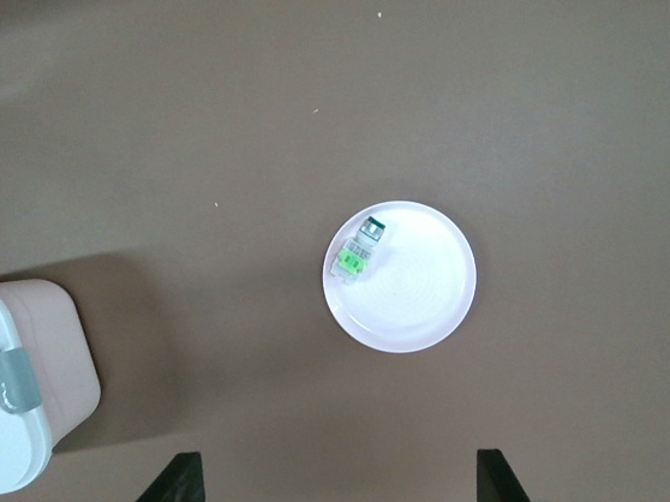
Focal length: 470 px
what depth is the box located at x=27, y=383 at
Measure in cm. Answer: 46.8 centimetres
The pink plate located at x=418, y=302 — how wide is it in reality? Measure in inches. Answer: 7.3 inches
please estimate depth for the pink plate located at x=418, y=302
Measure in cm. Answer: 57.9 centimetres
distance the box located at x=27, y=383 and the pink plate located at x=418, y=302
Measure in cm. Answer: 43.1 centimetres
